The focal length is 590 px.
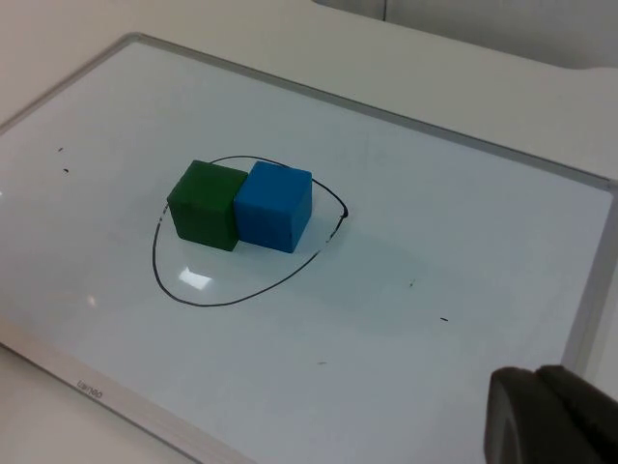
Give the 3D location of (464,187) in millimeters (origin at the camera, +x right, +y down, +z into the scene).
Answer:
(144, -56, 542)

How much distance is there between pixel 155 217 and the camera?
521 mm

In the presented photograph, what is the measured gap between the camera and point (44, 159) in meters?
0.574

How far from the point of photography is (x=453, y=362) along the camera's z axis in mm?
424

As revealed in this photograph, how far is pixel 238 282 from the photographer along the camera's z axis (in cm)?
47.2

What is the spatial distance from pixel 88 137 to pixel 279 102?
0.198m

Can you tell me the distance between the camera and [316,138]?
1.938 feet

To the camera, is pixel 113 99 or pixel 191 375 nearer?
pixel 191 375

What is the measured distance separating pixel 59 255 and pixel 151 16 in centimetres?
40.0

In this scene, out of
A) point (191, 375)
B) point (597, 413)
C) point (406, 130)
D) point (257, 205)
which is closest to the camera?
point (597, 413)

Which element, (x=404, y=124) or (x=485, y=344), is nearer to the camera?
(x=485, y=344)

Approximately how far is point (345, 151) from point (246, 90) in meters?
0.147

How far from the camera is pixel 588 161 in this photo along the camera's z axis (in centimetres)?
56.7

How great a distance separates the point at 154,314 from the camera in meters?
0.455

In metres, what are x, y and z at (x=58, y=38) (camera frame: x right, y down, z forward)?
(-0.304, -0.256, 0.724)

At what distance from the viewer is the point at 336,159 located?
569 millimetres

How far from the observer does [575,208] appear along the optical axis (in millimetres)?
523

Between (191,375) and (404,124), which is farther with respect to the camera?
(404,124)

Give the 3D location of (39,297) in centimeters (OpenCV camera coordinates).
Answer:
(-21.1, 3.9, 46.7)

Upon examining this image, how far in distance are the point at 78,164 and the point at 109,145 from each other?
0.037 metres

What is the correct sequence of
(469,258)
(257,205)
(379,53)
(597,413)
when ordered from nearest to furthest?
(597,413)
(257,205)
(469,258)
(379,53)

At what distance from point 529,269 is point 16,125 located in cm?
51.7

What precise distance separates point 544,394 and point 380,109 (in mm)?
547
